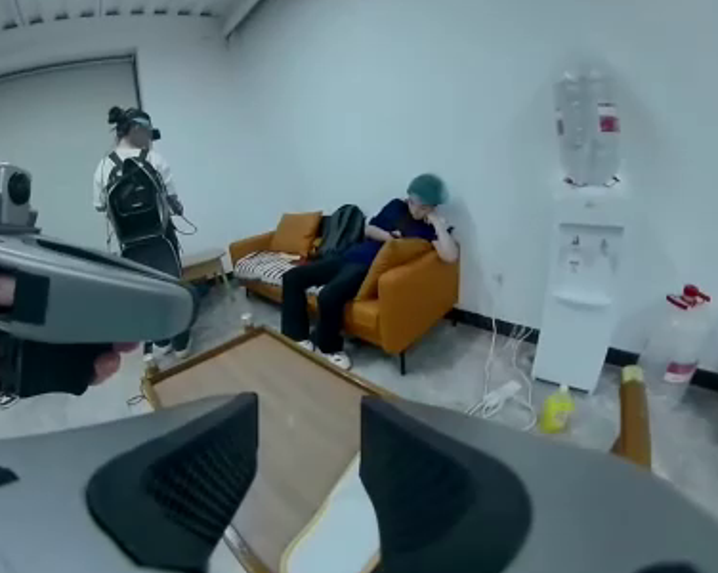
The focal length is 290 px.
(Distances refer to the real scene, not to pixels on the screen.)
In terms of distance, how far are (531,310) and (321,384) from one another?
1.40 metres

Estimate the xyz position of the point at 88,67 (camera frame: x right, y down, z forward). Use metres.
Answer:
(-2.473, -2.045, 1.494)

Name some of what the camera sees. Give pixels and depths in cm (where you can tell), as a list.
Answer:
- table (279, 381): 49.6 cm
- slippers (331, 543)

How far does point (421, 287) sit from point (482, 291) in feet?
1.63

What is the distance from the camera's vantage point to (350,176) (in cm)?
197.7

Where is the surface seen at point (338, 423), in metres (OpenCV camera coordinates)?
(-0.026, 0.204, 0.411)

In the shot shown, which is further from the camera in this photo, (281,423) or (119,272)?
(281,423)

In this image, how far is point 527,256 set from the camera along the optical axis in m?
1.40

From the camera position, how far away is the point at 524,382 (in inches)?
50.37

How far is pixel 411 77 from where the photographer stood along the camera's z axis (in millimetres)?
1395

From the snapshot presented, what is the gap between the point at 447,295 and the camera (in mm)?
1649

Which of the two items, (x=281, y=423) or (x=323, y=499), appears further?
(x=281, y=423)

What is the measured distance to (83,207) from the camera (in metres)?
1.87

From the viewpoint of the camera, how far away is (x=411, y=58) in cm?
133.8

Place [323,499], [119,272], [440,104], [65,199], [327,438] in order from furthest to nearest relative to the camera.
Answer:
[65,199]
[440,104]
[327,438]
[323,499]
[119,272]

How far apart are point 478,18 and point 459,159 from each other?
0.73 metres

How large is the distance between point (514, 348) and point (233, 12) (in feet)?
12.18

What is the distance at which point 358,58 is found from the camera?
1.54m
